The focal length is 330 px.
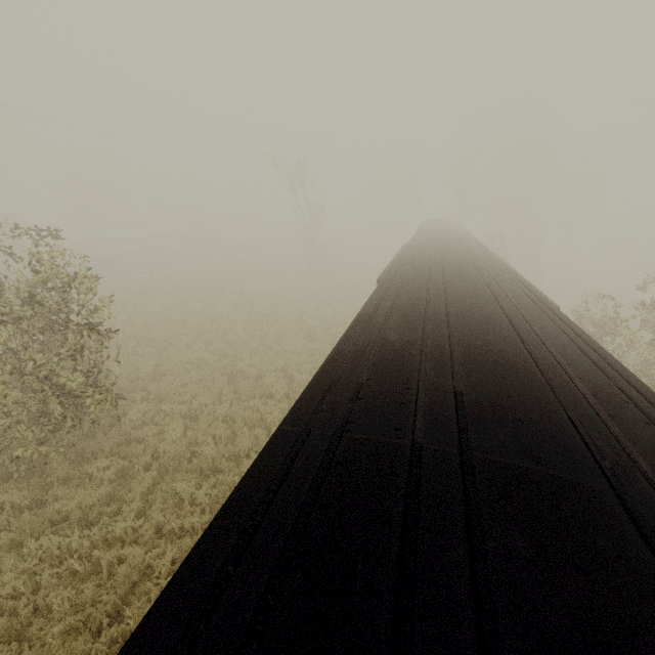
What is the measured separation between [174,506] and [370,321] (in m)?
6.80

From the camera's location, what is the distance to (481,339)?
3873mm

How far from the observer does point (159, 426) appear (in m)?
10.2

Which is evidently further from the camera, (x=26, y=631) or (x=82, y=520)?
(x=82, y=520)

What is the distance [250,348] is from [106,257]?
69.5ft

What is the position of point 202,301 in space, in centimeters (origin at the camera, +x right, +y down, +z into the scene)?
(-760, -158, 1986)

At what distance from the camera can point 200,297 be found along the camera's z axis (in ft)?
67.0

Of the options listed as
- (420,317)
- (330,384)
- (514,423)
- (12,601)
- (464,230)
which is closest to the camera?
(514,423)

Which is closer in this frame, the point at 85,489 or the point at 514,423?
the point at 514,423

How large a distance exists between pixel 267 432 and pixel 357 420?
8505 mm

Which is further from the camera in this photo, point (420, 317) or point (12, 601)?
point (12, 601)

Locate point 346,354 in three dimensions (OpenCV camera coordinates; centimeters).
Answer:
(21, 30, 361)

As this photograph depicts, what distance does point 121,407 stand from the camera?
993 cm

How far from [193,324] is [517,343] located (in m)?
16.2

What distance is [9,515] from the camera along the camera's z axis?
7074mm

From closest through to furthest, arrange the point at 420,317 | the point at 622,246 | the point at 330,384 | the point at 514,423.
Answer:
1. the point at 514,423
2. the point at 330,384
3. the point at 420,317
4. the point at 622,246

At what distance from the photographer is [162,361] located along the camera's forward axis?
1303 centimetres

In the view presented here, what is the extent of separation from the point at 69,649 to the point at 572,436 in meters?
7.98
